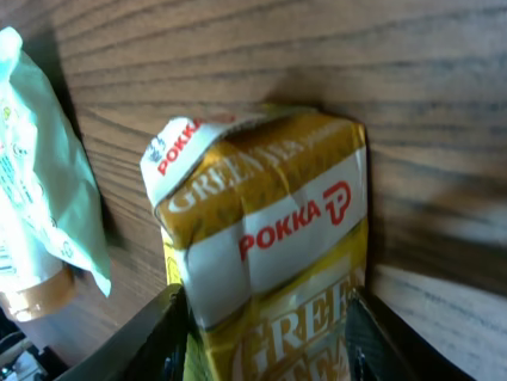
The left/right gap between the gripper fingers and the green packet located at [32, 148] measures 0.108 m to the left.
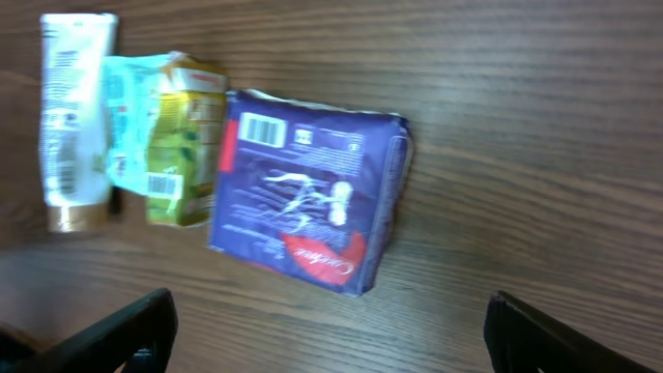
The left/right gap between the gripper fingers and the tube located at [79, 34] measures 0.241 m to the left.
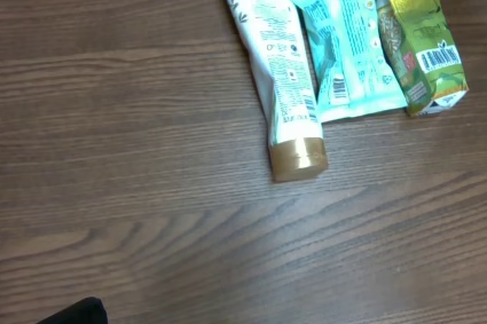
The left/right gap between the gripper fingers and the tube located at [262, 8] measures 0.029 m to the left.
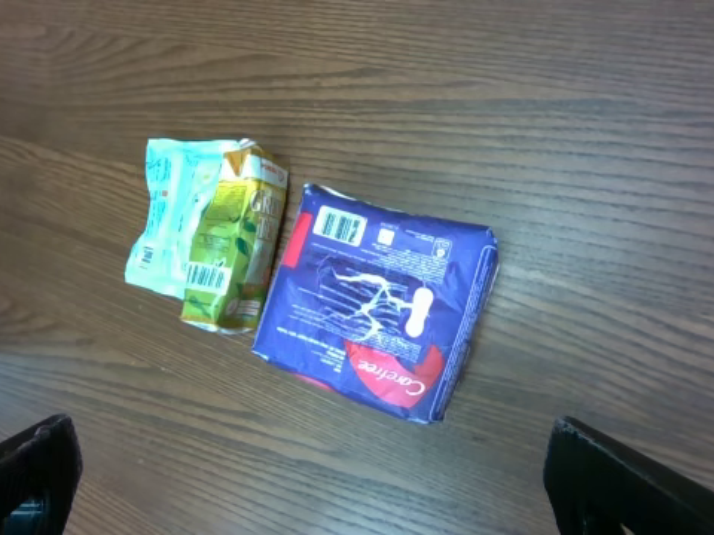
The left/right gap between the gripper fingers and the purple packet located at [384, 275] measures 0.044 m to the right.
